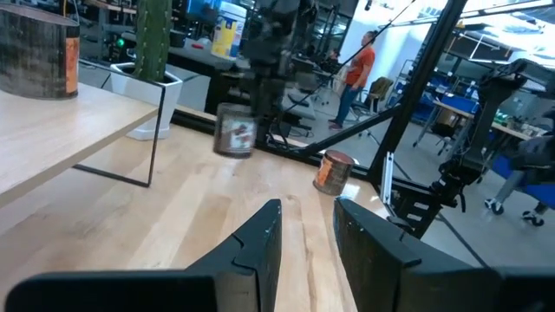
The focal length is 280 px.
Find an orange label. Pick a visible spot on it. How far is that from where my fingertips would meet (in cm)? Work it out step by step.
Where the fingertips would meet: at (305, 208), depth: about 11.0 cm
Orange label: at (72, 42), depth: about 32.7 cm
Forward = object depth - fingertip depth = 32.7 - 11.0 = 21.7 cm
Right of the fingertips: about -25.4 cm
Down from the fingertips: about -15.7 cm
Distance = sqrt(forward^2 + right^2 + down^2) = sqrt(21.7^2 + (-25.4)^2 + (-15.7)^2) = 36.9 cm
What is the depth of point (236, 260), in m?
0.061
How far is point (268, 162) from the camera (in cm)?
73.4
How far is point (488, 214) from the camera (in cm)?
345.3
